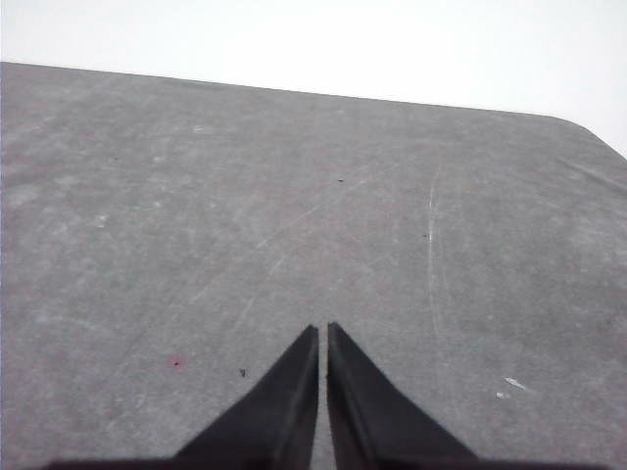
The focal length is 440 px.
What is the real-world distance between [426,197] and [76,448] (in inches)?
13.64

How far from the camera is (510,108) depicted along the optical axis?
0.70 metres

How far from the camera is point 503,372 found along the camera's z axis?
0.26m

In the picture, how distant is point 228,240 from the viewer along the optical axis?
348mm

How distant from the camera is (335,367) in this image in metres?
0.10

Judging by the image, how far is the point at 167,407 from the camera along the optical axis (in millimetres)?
225

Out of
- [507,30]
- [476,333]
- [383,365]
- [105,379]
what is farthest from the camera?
[507,30]

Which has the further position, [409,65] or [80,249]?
[409,65]

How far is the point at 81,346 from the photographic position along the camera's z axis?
0.824ft

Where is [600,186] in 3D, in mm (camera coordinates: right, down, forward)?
(313, -53, 501)

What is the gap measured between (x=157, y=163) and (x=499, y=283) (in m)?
0.34

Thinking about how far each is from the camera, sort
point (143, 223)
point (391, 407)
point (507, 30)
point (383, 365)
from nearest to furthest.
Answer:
point (391, 407), point (383, 365), point (143, 223), point (507, 30)

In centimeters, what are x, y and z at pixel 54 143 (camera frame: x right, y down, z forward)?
(-27.5, -9.3, 45.8)

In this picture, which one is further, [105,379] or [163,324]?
[163,324]

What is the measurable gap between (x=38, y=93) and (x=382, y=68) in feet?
1.55

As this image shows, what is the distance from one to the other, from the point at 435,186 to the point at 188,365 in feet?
1.03

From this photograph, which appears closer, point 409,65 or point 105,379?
point 105,379

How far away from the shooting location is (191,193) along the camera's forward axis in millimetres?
402

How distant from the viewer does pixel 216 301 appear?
0.29 metres

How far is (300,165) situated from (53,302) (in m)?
0.27

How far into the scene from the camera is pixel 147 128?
0.51 m

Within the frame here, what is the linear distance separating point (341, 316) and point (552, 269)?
0.18m

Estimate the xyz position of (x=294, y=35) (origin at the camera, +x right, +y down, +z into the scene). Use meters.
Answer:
(-0.041, -0.291, 0.653)
